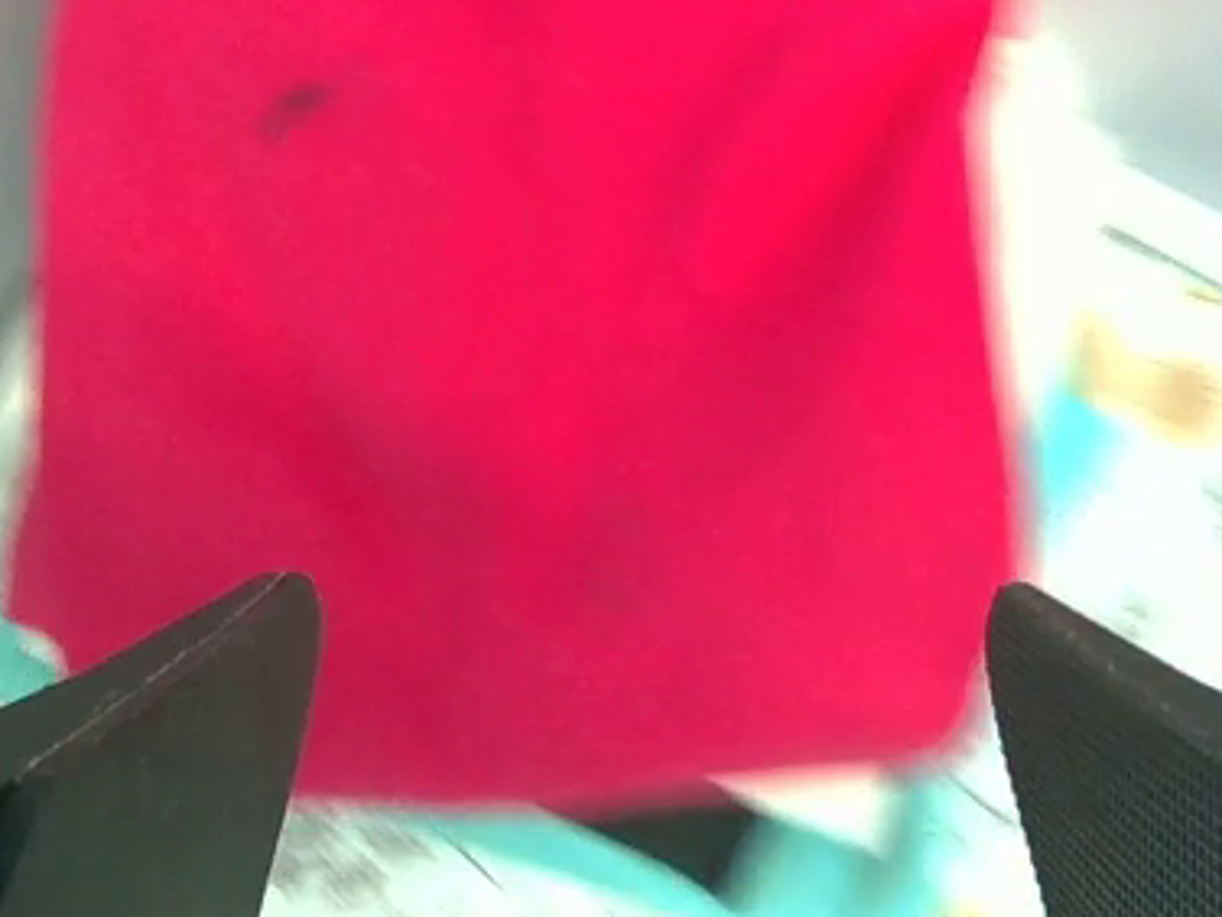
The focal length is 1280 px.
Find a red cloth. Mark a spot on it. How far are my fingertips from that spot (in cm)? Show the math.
Where the fingertips would meet: pixel (642, 608), depth ~ 14.9 cm
Red cloth: pixel (508, 245), depth ~ 29.3 cm
Forward = object depth - fingertip depth = 29.3 - 14.9 = 14.4 cm
Right of the fingertips ~ -3.2 cm
Down from the fingertips ~ -6.6 cm
Straight-line distance = sqrt(forward**2 + right**2 + down**2) = sqrt(14.4**2 + (-3.2)**2 + (-6.6)**2) = 16.2 cm
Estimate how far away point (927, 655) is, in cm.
27.1
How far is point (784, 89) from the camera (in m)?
0.289
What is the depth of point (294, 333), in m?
0.289
